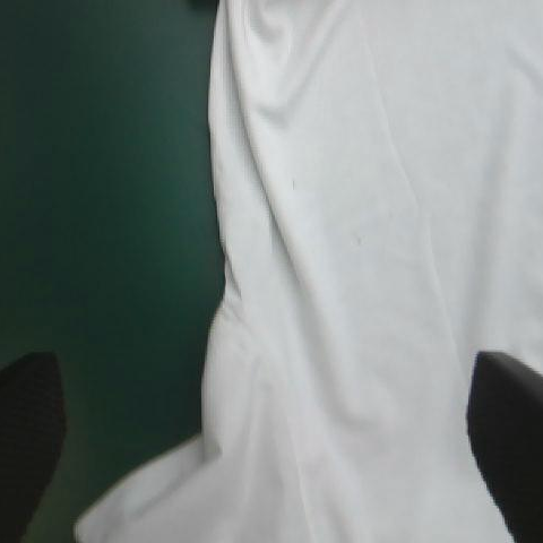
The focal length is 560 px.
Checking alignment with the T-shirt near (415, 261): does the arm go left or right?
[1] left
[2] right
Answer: [2]
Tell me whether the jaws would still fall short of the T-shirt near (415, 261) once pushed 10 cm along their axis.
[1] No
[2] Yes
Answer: [2]
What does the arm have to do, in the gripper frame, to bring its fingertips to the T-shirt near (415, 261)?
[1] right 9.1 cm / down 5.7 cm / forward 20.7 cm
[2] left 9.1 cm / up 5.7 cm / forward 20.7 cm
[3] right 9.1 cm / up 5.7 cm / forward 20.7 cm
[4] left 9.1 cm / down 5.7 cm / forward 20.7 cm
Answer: [1]
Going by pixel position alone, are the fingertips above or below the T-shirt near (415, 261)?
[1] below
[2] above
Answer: [1]
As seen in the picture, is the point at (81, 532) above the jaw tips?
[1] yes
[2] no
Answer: [2]
